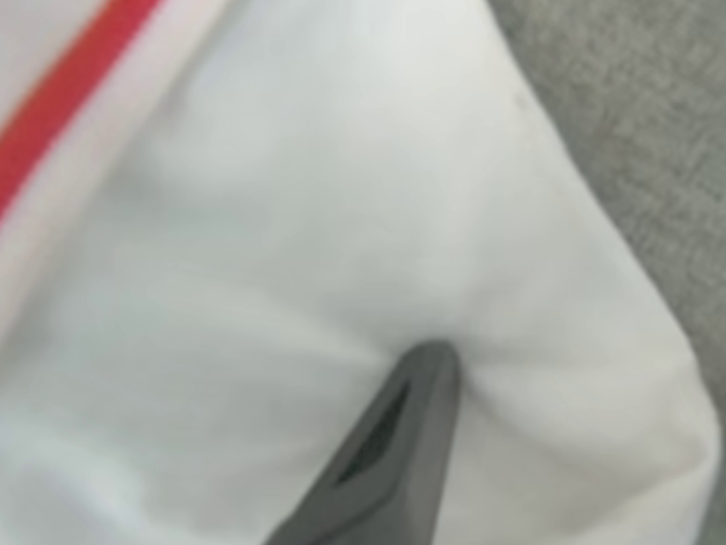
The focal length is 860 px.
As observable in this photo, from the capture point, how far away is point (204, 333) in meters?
0.093

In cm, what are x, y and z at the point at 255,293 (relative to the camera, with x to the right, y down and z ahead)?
(-1.0, 0.2, 9.0)

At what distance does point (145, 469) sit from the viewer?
99 millimetres

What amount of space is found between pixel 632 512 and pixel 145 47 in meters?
0.067

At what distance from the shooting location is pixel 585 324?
88 mm

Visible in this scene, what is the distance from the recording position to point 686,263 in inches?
3.32

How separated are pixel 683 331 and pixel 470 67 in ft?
0.115

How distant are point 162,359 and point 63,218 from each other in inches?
0.64

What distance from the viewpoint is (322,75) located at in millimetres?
83

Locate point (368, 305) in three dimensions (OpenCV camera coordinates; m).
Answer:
(0.001, 0.003, 0.091)

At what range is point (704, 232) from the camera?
0.083 meters

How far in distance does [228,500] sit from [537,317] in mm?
40

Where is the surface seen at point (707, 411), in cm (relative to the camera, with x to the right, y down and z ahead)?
(3.7, 1.5, 8.7)

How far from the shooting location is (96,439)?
9.8 centimetres

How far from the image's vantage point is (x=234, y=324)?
92 mm

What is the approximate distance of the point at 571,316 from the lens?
0.088 m

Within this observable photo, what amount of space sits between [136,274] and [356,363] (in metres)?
0.023

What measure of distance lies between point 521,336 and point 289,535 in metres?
0.030
